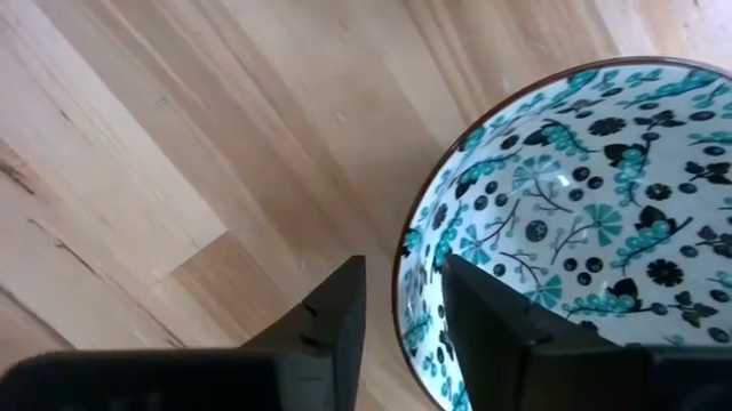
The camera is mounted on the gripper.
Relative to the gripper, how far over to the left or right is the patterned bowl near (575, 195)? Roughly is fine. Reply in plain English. For the fingers to line up with the patterned bowl near (575, 195), the hand should shift 7 centimetres to the right.
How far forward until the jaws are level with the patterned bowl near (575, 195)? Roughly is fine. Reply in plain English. Depth-wise, along the approach, the patterned bowl near (575, 195) lies in front of the fingers by 3 centimetres.
